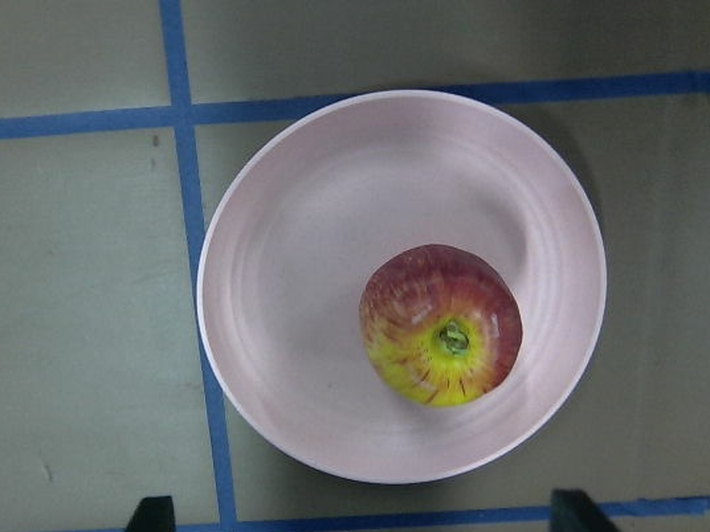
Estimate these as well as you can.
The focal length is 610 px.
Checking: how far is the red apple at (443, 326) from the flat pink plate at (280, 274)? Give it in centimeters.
9.6 cm.
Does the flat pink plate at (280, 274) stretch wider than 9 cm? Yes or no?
Yes.
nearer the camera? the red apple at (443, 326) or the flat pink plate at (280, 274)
The red apple.
